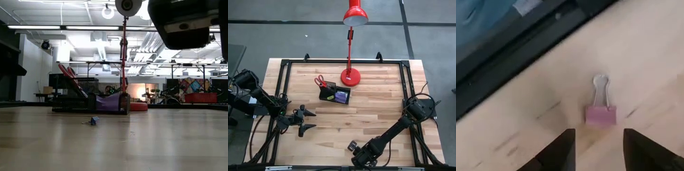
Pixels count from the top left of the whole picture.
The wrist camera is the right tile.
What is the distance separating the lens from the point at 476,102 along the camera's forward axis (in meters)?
0.111

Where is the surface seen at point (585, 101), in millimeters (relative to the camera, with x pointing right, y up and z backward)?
(8, -8, -114)

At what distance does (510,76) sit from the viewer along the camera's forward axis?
11.3cm

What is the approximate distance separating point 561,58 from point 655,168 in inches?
2.70

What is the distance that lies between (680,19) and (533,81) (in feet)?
0.275

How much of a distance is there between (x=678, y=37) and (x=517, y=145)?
0.101 metres

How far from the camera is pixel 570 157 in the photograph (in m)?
0.080

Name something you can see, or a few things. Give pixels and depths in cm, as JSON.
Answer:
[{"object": "pink clip", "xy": [599, 110], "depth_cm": 11.2}]

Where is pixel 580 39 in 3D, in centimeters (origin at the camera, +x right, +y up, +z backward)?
(0.5, 2.3, -11.5)

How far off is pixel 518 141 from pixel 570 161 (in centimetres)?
4.1

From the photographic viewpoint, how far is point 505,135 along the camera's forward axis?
0.111m

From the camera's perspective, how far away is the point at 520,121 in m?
0.112

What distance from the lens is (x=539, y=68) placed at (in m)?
0.113

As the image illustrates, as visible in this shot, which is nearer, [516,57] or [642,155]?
[642,155]

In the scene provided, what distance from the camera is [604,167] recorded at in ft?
0.371

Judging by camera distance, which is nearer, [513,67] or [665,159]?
[665,159]

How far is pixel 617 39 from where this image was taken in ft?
0.380
